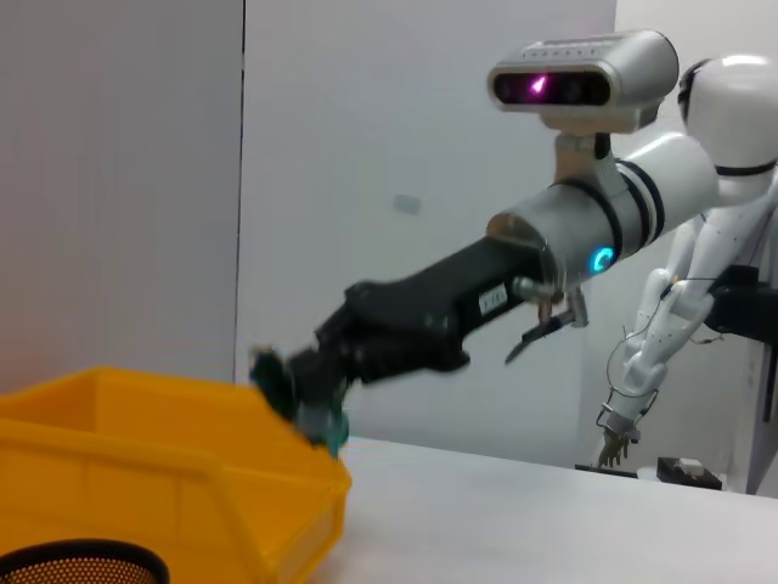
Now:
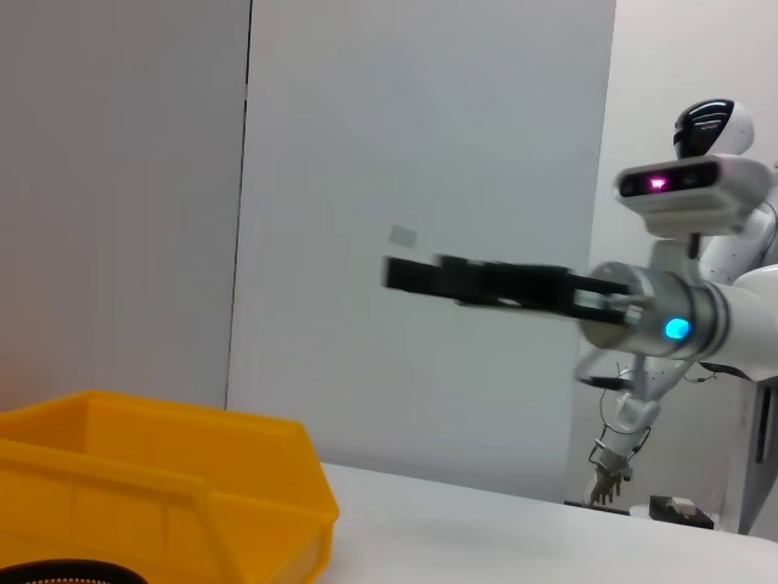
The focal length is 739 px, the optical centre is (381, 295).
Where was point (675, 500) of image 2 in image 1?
[682, 461]
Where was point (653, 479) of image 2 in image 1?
[664, 442]
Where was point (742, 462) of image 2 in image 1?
[749, 422]
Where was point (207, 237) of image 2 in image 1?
[209, 211]
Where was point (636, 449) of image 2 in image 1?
[643, 412]
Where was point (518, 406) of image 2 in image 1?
[527, 373]
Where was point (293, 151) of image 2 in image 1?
[293, 120]
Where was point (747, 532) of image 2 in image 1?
[754, 491]
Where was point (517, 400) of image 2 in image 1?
[525, 367]
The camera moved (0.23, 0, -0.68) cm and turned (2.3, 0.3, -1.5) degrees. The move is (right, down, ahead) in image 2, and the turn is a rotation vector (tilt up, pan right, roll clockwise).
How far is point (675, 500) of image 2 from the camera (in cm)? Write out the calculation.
Same point in image 1: (682, 461)
Lens distortion: small
With the camera's turn undone = (682, 461) rotated by (-2.3, -0.3, 1.5) degrees = (676, 500)
Disparity in x = 676 − 675 = 1 px, too small to triangulate
Depth ≈ 220.0 cm
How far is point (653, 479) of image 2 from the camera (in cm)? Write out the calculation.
Same point in image 1: (664, 442)
Lens distortion: small
With the camera's turn undone = (664, 442) rotated by (-2.3, -0.3, 1.5) degrees = (658, 480)
Disparity in x = 658 − 653 = 5 px, too small to triangulate
Depth ≈ 240.2 cm
